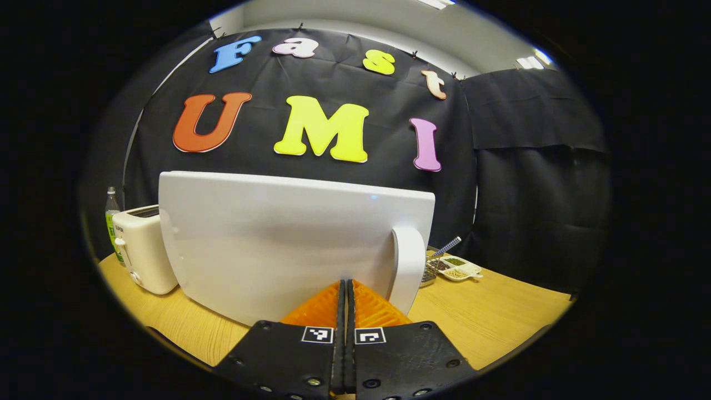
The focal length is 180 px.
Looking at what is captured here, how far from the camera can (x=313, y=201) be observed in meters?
0.133

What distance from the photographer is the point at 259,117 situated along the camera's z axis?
49.4cm

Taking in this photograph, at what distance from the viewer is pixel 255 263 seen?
123 mm

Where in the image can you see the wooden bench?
(499, 311)

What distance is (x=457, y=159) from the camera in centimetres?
77.8

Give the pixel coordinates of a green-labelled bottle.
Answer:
(111, 220)

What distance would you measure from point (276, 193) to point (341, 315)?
0.106 metres

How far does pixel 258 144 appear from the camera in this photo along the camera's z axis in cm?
50.4

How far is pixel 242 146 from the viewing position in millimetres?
482

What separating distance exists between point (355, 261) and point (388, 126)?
671 millimetres

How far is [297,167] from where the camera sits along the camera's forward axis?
556 millimetres

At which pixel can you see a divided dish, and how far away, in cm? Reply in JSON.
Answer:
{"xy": [459, 269], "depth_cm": 40.1}

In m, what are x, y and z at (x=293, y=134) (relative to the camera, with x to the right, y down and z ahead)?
(-0.206, -0.265, 0.546)

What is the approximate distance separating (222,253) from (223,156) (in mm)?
517

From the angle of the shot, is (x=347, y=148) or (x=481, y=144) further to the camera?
(x=481, y=144)

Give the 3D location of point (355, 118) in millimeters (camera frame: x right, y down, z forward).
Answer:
(11, -371, 617)

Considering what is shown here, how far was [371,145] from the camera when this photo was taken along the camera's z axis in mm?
638

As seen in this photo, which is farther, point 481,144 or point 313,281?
point 481,144

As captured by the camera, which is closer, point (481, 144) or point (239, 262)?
point (239, 262)

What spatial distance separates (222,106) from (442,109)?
1052 millimetres

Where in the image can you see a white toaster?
[143,255]
